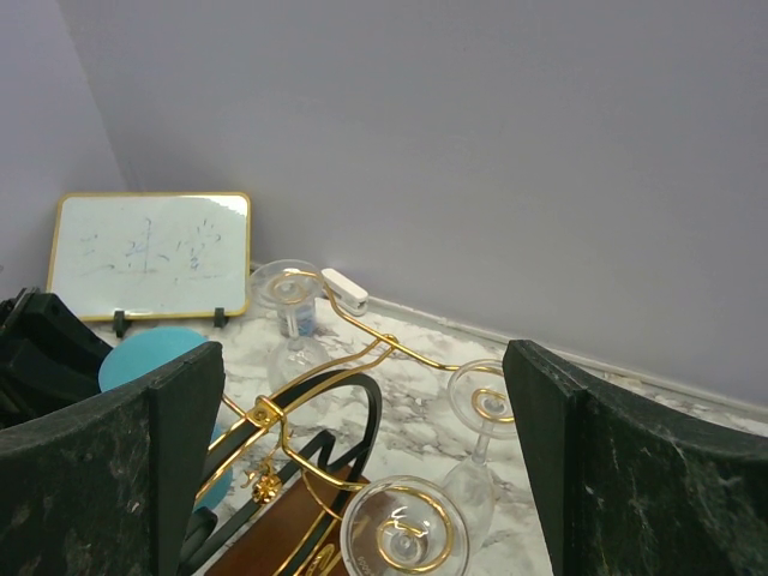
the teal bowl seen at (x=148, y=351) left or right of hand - Left
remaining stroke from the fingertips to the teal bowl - 10.2 centimeters
